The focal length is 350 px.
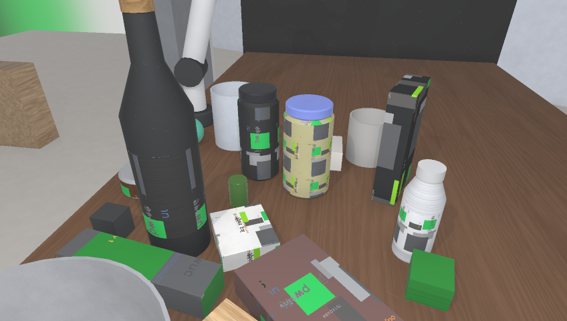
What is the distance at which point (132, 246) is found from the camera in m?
0.403

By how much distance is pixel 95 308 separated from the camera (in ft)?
1.018

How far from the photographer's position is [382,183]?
0.521 m

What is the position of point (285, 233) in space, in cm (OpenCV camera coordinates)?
(0.2, 10.0, 47.8)

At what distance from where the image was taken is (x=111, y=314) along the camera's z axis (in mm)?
313

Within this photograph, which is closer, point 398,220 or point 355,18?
point 398,220

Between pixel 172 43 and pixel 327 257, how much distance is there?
141.1cm

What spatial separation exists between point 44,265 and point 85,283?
35 mm

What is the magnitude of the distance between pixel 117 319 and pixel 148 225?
11.9 cm

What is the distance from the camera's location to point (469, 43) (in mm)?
1250

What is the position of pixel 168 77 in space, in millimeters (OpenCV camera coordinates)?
(-114, -81, 343)

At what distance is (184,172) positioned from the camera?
37.8 cm

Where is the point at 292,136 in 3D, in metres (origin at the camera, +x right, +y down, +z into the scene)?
(0.013, -0.035, 0.495)

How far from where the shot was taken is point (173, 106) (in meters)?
0.345

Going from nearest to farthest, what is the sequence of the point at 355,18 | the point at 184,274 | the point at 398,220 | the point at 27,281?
1. the point at 27,281
2. the point at 184,274
3. the point at 398,220
4. the point at 355,18

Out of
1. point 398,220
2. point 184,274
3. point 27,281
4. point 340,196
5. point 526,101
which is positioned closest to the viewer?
point 27,281

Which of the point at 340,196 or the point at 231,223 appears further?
the point at 340,196

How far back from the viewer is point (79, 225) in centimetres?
49.0

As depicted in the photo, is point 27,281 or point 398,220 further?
point 398,220

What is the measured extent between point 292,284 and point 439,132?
555mm

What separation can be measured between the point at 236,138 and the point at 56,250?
0.337m

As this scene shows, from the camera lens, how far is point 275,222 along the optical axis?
0.498 m

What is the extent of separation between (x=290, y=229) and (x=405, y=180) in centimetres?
21.9
